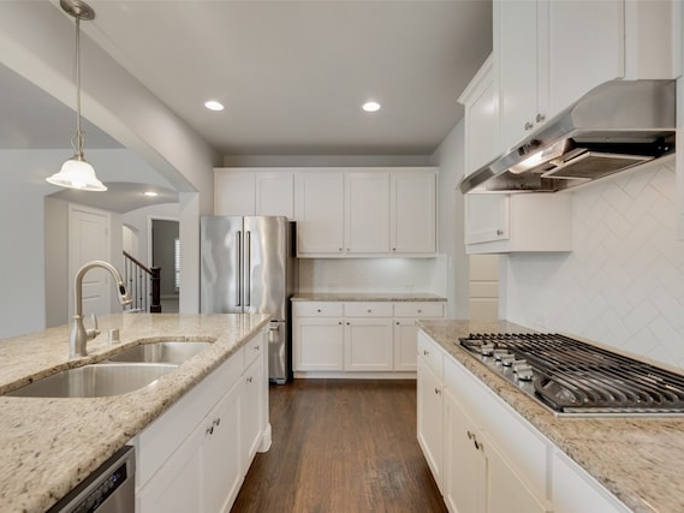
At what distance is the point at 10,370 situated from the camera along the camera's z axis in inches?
46.8

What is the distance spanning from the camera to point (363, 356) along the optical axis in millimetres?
3620

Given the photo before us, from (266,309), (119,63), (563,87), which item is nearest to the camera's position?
(563,87)

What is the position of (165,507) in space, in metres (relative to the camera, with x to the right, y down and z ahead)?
(-0.53, 0.75, 1.01)

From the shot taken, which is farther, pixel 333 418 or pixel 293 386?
pixel 293 386

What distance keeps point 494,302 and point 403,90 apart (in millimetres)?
2222

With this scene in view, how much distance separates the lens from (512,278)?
2.19m

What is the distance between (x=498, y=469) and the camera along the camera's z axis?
1.08m

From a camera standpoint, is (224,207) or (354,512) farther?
(224,207)

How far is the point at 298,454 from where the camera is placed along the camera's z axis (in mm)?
2244

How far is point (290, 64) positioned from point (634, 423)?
243 centimetres

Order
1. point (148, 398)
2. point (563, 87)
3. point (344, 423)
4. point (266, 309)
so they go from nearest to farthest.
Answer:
point (148, 398) < point (563, 87) < point (344, 423) < point (266, 309)

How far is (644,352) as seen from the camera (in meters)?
1.28

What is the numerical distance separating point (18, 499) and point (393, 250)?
3.52 meters

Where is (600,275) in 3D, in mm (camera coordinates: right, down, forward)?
(1142, 85, 1520)

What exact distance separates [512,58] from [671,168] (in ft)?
2.46

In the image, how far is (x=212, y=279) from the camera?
3.49m

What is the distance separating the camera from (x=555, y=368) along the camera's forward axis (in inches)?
44.9

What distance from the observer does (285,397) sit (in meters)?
3.22

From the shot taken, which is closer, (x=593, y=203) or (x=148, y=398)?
(x=148, y=398)

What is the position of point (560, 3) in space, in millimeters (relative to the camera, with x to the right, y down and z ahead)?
(761, -882, 1195)

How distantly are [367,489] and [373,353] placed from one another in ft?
5.67

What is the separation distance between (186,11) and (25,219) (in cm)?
340
